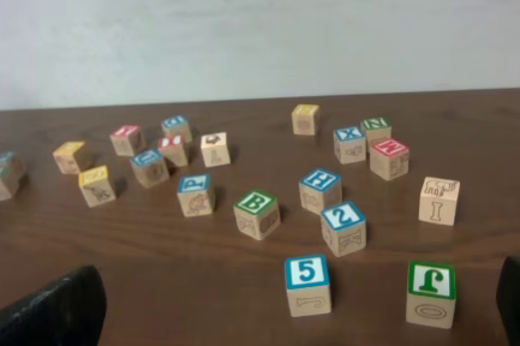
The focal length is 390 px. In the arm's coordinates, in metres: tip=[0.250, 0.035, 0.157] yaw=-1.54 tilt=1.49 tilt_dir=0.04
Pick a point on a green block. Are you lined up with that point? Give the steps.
Green block: at (431, 292)
Where the gripper would land if it went straight down: below the image
Error right in the image ~ 0.073 m
Error up in the image ~ 0.112 m
Image right, in the arm's axes = (cos(yaw), sin(yaw)) = (cos(-1.54), sin(-1.54)) = (0.031, -1.000)
Image up, in the arm's axes = (-sin(yaw), cos(yaw)) = (1.000, 0.031)
Move = error right * image right + error up * image up = 0.073 * (0.031, -1.000) + 0.112 * (1.000, 0.031) = (0.114, -0.070) m
New position = tip + move = (0.250, 0.035) + (0.114, -0.070) = (0.364, -0.035) m
Length of the move = sqrt(0.114**2 + (-0.070)**2) = 0.134 m
Lined up (within 0.02 m)? 0.134 >= 0.02, so no
